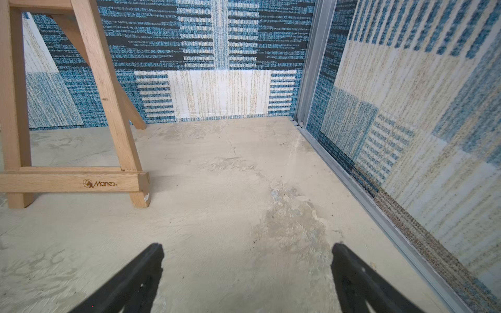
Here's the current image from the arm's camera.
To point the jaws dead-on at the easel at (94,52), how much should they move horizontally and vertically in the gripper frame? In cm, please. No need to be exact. 18 centimeters to the left; 10 centimeters up
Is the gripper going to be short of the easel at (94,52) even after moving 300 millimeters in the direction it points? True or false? false
